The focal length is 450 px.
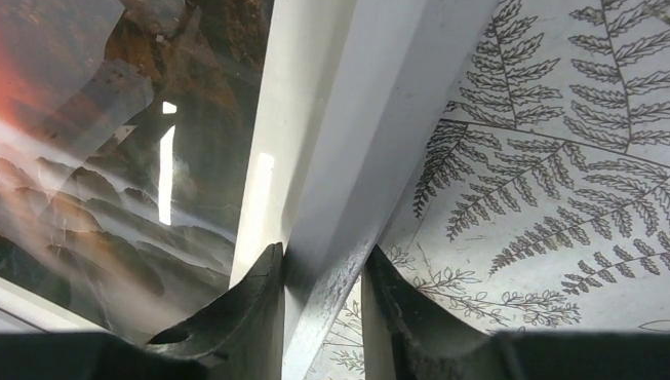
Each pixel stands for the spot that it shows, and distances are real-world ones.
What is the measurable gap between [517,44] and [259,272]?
0.265 feet

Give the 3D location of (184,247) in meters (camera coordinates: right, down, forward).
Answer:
(-0.064, 0.024, 0.186)

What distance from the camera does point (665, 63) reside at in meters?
0.090

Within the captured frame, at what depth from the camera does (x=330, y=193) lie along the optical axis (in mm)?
117

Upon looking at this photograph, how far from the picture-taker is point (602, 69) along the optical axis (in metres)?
0.095

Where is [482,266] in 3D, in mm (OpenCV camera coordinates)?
(47, 24, 140)

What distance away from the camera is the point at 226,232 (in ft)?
0.555

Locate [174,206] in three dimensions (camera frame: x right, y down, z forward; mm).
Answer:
(-62, 7, 170)

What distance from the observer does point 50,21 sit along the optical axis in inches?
5.24

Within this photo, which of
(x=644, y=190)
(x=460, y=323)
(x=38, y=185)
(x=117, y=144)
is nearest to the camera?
(x=460, y=323)

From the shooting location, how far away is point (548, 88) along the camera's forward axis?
101mm

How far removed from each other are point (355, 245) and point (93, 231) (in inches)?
5.48

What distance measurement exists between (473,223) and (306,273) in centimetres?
5.3

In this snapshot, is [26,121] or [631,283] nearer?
[631,283]

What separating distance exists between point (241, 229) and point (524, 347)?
0.460ft

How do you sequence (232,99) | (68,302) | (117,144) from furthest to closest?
(68,302), (117,144), (232,99)

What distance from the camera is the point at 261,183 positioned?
0.144 meters

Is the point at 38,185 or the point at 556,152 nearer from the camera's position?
the point at 556,152

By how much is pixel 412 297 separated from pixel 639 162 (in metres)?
0.062

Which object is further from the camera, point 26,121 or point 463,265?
point 26,121

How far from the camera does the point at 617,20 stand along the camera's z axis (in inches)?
3.47

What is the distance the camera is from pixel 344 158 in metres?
0.110

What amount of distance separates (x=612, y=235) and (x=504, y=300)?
4.1 cm
